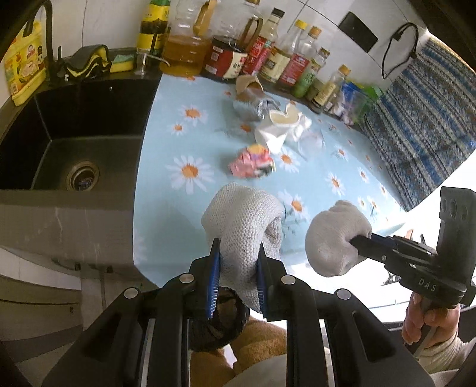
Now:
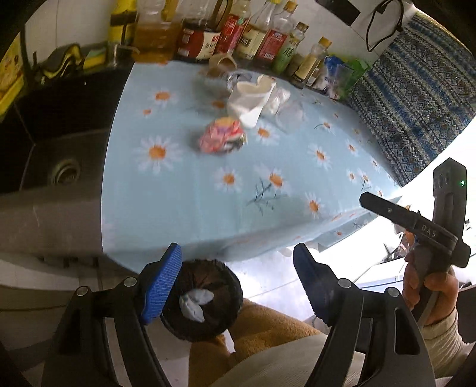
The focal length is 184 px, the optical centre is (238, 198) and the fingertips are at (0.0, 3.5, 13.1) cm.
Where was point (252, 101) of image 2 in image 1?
[281, 130]
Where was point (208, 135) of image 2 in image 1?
[240, 160]
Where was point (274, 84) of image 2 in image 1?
[300, 113]
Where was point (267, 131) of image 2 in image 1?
[289, 157]
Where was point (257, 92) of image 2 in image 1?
[287, 122]
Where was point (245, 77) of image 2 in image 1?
[275, 104]
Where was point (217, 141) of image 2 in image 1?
[249, 167]
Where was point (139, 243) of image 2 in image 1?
[171, 258]
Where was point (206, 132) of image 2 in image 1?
[239, 158]
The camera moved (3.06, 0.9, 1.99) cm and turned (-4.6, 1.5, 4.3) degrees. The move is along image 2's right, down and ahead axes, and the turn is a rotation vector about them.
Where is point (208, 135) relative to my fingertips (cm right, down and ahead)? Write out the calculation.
In image 1: (240, 160)
Lens distortion: too large to triangulate
Depth ≈ 22.1 cm
Right of the camera ≈ -3.9 cm
Down from the camera ≈ -8.1 cm
Offset = (right, down, depth) − fingertips = (-3.9, -8.1, 22.1) − (0.0, 3.5, 13.1) = (-3.9, -11.6, 9.0) cm
If I closed now, would that point be between the fingertips? no
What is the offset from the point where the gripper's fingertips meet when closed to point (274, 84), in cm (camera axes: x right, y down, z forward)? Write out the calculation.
In image 1: (300, 113)
Lens distortion: too large to triangulate
Depth ≈ 24.7 cm
Right of the camera ≈ 5.6 cm
Down from the camera ≈ -18.2 cm
Offset = (right, down, depth) − fingertips = (5.6, -18.2, 24.7) − (0.0, 3.5, 13.1) = (5.6, -21.7, 11.6) cm
If I closed now, would that point be between the fingertips? no
